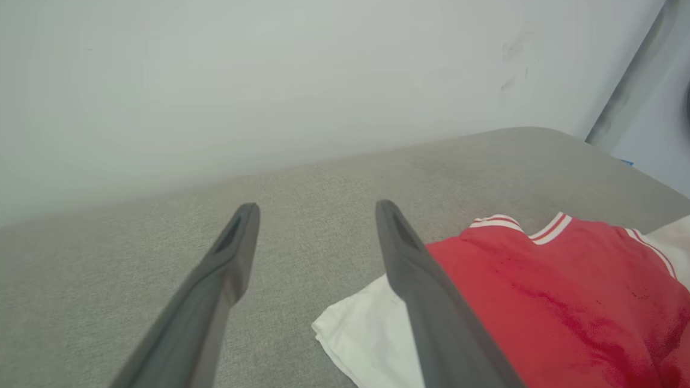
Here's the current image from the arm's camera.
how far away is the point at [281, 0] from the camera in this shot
0.45 m
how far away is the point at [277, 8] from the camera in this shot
0.46 m
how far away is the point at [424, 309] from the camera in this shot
0.07 m
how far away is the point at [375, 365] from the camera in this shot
0.23 m
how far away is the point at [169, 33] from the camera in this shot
0.42 m
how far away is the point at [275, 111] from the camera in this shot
0.56 m
